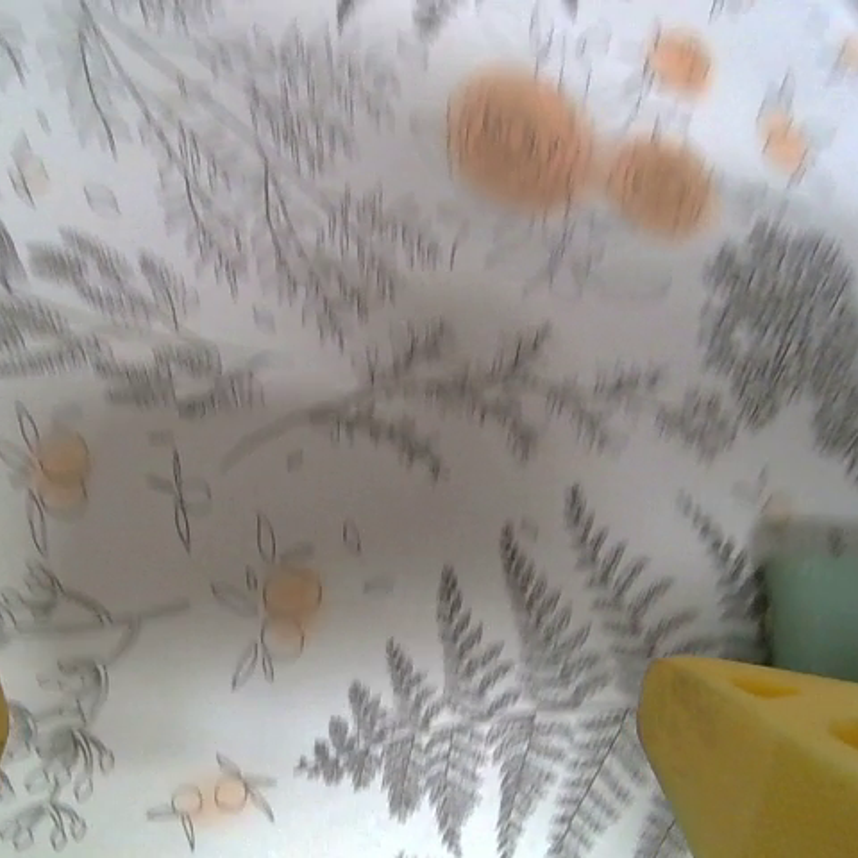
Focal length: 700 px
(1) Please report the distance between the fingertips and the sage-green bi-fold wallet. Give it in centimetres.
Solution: 14.0
